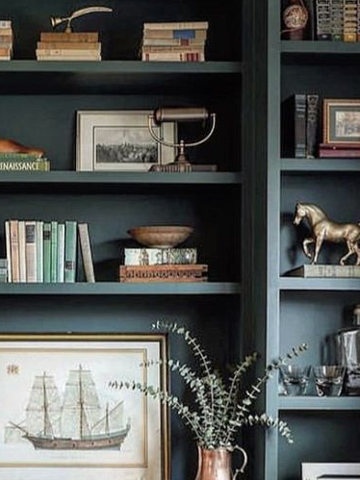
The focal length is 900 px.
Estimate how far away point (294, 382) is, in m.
3.139
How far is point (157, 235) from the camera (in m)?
3.193
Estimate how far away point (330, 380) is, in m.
3.111
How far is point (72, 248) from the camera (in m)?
3.215
